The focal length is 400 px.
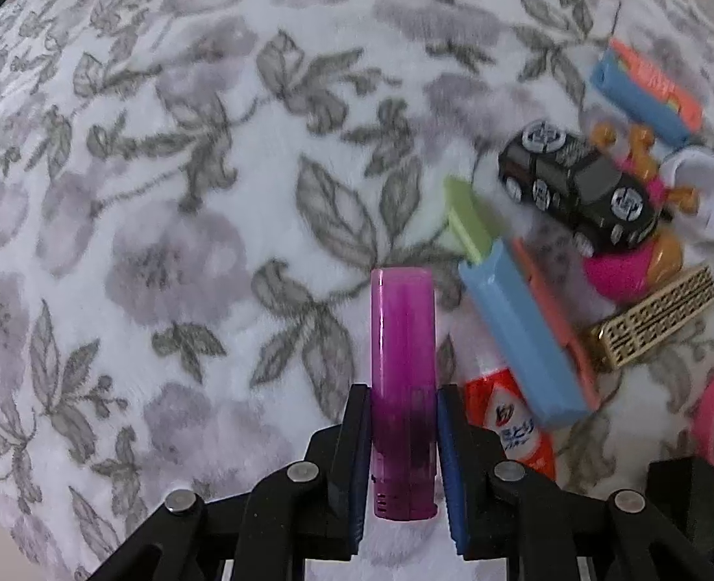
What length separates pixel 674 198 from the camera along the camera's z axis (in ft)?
0.41

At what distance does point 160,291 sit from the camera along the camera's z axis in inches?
6.34

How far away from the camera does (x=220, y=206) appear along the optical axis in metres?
0.17

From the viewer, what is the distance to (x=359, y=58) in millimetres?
182

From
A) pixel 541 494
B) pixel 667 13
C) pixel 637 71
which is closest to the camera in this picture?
pixel 541 494

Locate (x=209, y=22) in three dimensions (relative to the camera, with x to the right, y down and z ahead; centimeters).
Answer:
(-9.6, -16.5, 19.5)

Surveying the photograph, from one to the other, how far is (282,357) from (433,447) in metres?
0.07

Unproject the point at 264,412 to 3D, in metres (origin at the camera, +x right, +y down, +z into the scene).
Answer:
(-0.037, 0.048, 0.149)

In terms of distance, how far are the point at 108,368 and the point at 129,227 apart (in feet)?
0.22

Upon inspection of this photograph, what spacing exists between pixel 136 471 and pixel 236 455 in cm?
5.3

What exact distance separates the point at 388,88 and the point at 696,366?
0.686 ft

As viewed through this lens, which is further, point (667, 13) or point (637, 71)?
point (667, 13)

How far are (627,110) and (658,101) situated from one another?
0.02 metres

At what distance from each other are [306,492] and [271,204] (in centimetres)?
12.5

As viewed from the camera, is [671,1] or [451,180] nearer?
[451,180]

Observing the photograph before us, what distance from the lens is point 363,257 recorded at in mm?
160

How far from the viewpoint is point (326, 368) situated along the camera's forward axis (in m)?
0.15

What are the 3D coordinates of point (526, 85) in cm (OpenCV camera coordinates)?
(8.7, -10.9, 17.6)

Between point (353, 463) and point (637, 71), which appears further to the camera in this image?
point (637, 71)

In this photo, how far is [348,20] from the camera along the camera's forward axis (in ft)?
0.62

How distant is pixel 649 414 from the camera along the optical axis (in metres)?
0.14

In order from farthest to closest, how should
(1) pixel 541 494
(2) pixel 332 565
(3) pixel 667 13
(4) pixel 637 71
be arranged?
(3) pixel 667 13 → (4) pixel 637 71 → (2) pixel 332 565 → (1) pixel 541 494

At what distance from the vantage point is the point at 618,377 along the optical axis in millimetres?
144
